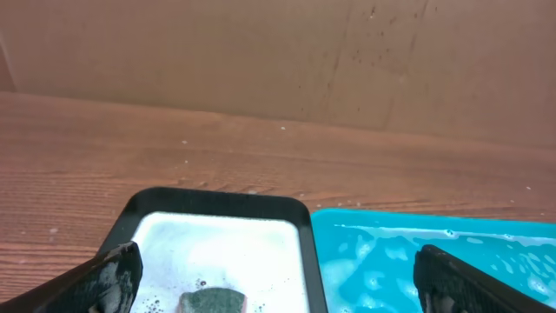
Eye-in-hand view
(1) Find the real distance, not the image one, between the spot at (x=432, y=229) and the spot at (x=509, y=180). Use millimeters. No need to be exact. Answer in JSON.
Solution: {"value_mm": 283}
(2) In terms of distance from the camera, does the spot at (x=70, y=103) exceed the spot at (x=432, y=229)? Answer in JSON.
Solution: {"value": true}
(3) Say whether the spot at (x=237, y=80) is located less than 390 mm from the camera that shot this. Answer in JSON.
Solution: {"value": false}
(4) What distance is the spot at (x=70, y=189) from the camera at (millimeters)? No need to be exact. Answer in JSON.
Solution: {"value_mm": 345}
(5) Does the spot at (x=479, y=126) fall at a range of less than 1000 mm from the camera? Answer in JSON.
Solution: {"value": true}
